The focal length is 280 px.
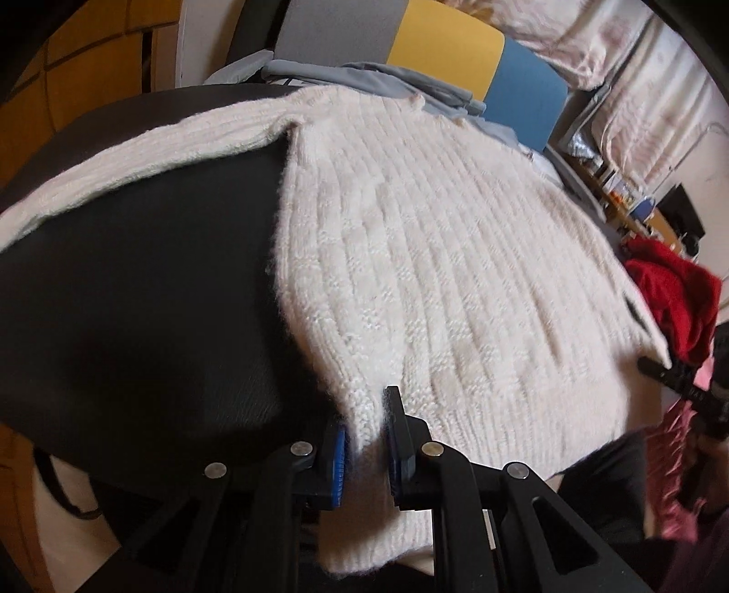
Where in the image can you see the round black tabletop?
[136,296]

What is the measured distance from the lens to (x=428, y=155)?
28.8cm

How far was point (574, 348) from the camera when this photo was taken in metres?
0.203

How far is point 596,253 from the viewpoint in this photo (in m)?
0.288

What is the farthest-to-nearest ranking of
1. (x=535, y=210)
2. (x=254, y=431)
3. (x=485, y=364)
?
(x=535, y=210) → (x=485, y=364) → (x=254, y=431)

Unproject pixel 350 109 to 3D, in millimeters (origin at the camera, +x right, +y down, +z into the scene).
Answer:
(-17, -287, 309)

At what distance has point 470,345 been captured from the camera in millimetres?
170

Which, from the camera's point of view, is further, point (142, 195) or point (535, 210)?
point (535, 210)

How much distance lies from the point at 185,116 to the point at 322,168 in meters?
0.270

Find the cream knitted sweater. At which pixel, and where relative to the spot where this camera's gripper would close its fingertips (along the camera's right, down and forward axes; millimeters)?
(446,273), offset (61, -68, 68)

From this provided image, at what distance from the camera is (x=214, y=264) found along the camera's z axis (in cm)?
16.4

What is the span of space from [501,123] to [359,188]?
1.059 m

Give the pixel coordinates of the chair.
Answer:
(456, 49)

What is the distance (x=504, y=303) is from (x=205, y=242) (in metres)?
0.228

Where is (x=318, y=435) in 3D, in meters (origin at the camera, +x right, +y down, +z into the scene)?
(-0.015, 0.040, 0.090)

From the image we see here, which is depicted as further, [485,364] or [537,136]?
[537,136]

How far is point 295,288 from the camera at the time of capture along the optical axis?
0.154m

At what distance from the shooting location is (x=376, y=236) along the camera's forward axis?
0.199 m

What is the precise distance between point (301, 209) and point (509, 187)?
0.282 m

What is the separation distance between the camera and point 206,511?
51 millimetres
